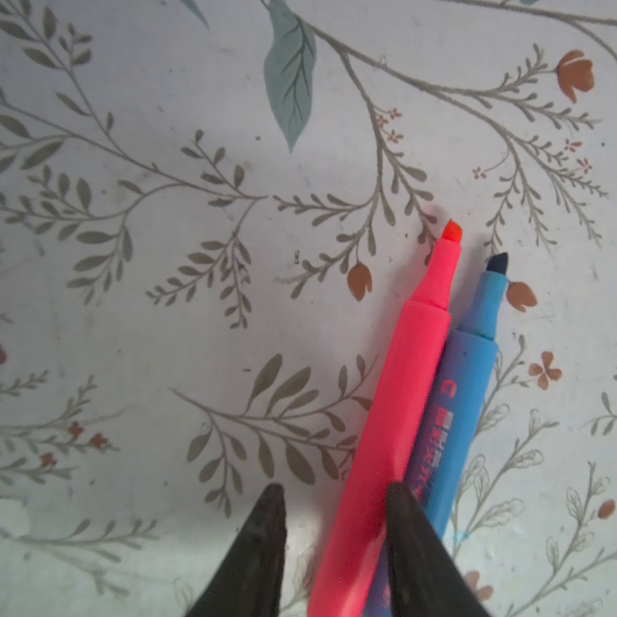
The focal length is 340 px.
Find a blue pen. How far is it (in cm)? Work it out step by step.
Pixel: (449, 422)
Endpoints: (433, 382), (484, 398)
Size in pixels = sqrt((484 - 433)**2 + (398 - 382)**2) = 53 px
Actual size ~ 1.6 cm
Distance from the camera = focal length * actual size / size in pixels = 340 * 1.6 / 53 = 10.3 cm
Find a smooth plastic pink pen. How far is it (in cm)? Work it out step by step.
Pixel: (343, 581)
Endpoints: (369, 415), (417, 430)
Size in pixels = sqrt((417 - 369)**2 + (430 - 415)**2) = 50 px
Actual size ~ 1.5 cm
Distance from the camera = focal length * actual size / size in pixels = 340 * 1.5 / 50 = 10.2 cm
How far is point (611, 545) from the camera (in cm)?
12.7
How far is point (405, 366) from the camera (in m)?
0.10
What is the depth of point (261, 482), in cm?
10.6
